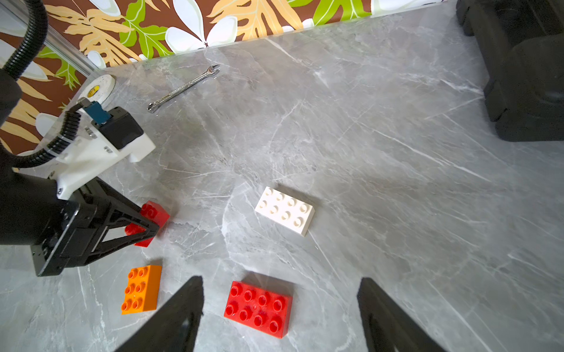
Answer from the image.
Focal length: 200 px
[request] To grab the orange brick, do I steer left or right?
[reply] left
[request] Approach-axis distance from fingertips to the orange brick, please. In inches, please. Leave out the unit.
[reply] 4.0
